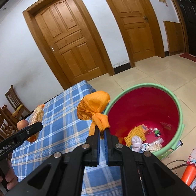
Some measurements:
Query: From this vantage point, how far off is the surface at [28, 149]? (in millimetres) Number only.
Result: 257
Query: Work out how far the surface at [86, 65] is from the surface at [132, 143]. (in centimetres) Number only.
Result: 167.0
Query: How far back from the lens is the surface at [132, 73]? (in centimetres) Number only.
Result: 149.5
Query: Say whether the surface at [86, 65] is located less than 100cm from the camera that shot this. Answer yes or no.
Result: No.
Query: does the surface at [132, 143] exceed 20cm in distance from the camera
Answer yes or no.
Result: Yes.
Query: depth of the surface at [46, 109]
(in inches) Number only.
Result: 17.1
